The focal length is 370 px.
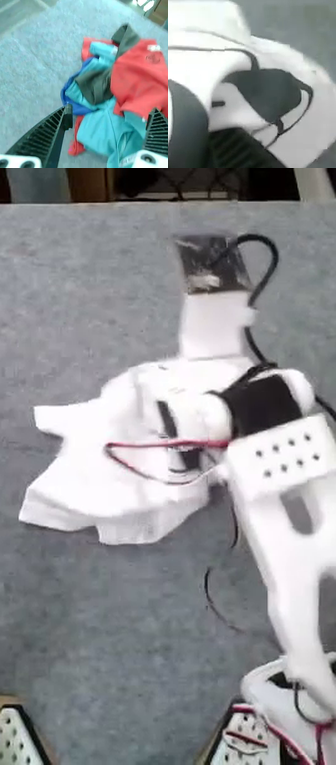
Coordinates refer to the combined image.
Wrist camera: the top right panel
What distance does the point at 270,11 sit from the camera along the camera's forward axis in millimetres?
254

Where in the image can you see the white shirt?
[195, 43]

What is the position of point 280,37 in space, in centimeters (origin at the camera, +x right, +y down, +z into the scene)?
(1.9, -3.2, 25.2)

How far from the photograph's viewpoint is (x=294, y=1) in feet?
0.831

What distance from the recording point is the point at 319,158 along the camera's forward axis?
24.3 cm

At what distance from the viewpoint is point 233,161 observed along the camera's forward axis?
105mm

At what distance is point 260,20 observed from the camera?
25.4 centimetres

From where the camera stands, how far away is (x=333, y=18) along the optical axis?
0.251m

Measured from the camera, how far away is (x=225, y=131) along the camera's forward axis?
0.398 feet

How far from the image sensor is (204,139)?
11.4 centimetres

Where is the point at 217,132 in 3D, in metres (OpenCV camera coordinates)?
(-0.011, 0.016, 0.121)
